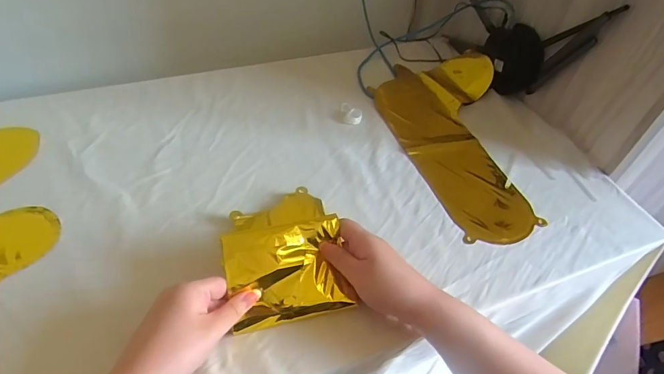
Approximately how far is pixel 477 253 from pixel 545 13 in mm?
417

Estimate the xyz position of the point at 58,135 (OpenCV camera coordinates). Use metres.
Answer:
(-0.404, -0.076, 0.590)

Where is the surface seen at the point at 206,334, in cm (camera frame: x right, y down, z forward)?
(-11.1, 13.1, 35.2)

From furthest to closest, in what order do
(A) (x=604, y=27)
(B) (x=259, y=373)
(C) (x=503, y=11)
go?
(C) (x=503, y=11), (A) (x=604, y=27), (B) (x=259, y=373)

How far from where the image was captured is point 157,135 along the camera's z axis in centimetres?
60.3

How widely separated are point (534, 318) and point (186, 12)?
84.0cm

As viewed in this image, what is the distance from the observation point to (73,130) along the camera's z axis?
0.603 meters

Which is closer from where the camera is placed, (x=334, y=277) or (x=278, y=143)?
(x=334, y=277)

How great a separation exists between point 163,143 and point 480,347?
49.7cm

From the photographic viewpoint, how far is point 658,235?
0.527 m

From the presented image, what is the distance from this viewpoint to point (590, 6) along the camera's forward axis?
56.8 cm

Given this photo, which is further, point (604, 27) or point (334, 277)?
point (604, 27)

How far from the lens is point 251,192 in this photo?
53.3cm

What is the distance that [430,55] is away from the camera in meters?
0.816

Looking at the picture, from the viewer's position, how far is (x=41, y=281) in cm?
42.8

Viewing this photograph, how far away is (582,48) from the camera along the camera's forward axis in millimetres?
587

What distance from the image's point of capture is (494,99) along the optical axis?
70.8cm

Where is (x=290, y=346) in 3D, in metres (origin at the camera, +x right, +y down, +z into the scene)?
(-0.042, 0.162, 0.405)

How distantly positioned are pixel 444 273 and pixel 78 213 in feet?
1.495

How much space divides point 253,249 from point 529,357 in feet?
0.904

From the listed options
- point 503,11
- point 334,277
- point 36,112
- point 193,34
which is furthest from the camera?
point 193,34

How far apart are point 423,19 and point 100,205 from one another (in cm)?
78.2

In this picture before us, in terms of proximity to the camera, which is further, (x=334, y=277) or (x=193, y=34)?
(x=193, y=34)
